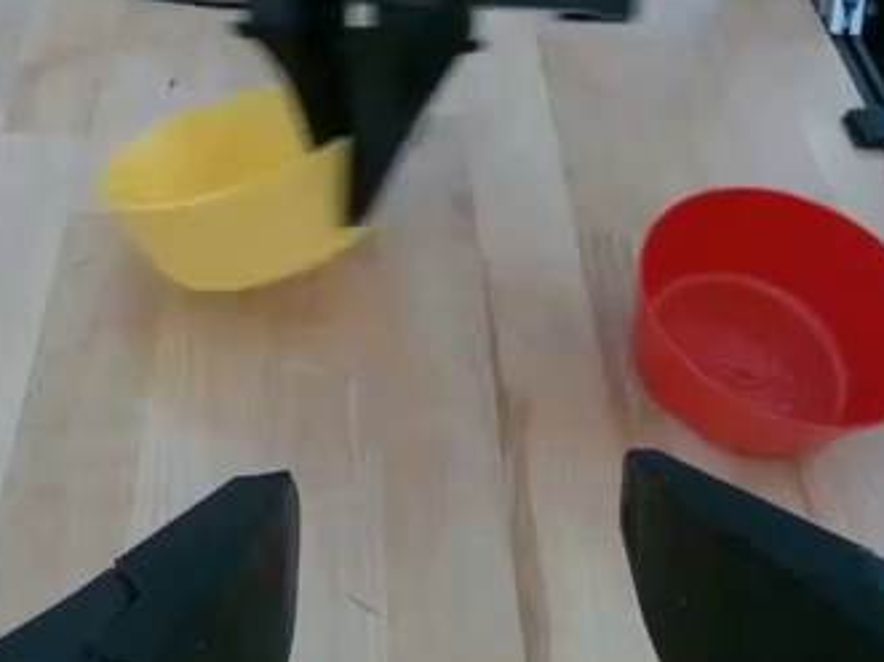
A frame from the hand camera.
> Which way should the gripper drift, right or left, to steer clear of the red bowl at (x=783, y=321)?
Left.
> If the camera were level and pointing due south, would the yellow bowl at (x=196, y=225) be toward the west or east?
East.
